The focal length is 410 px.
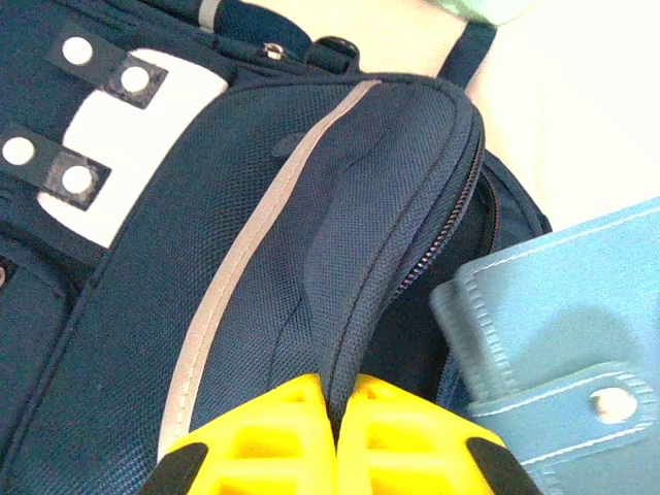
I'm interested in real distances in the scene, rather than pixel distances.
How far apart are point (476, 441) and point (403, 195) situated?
52 millimetres

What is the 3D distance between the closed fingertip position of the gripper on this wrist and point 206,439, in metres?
0.036

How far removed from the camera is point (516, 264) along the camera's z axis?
128 mm

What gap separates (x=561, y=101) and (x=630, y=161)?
66mm

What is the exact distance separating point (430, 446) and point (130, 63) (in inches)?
9.15

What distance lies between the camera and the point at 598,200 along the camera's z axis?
0.289m

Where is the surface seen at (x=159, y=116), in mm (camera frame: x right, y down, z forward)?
(-89, -67, 209)

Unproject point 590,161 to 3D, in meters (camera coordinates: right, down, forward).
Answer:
(0.191, -0.062, 0.296)

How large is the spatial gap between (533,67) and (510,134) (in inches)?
2.45

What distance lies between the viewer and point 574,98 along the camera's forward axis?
1.012ft

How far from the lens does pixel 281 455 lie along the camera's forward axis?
0.071m

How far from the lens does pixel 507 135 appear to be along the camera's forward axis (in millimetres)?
306

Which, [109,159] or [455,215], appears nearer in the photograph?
[455,215]

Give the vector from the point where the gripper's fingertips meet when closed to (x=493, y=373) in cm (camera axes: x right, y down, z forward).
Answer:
(4.8, 0.5, 3.0)

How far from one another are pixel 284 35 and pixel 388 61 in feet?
0.349

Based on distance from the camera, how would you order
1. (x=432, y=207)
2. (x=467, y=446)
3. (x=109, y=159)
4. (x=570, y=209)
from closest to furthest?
(x=467, y=446) < (x=432, y=207) < (x=109, y=159) < (x=570, y=209)

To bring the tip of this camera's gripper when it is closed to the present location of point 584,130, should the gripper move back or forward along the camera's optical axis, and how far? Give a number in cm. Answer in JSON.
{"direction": "forward", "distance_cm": 20.9}

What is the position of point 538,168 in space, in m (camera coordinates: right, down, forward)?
(0.154, -0.057, 0.298)

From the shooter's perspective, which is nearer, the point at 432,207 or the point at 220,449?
the point at 220,449

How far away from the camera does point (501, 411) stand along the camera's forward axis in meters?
0.121

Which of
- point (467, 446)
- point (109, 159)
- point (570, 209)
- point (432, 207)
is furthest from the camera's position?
point (570, 209)

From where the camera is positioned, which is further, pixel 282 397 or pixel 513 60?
pixel 513 60

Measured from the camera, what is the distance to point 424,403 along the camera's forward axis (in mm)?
76

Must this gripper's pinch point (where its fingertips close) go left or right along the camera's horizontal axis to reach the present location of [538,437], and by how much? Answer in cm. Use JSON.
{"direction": "right", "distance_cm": 5.9}

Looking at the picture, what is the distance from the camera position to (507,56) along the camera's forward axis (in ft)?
1.057

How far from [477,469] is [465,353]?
0.076 meters

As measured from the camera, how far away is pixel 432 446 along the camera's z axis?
0.065 metres
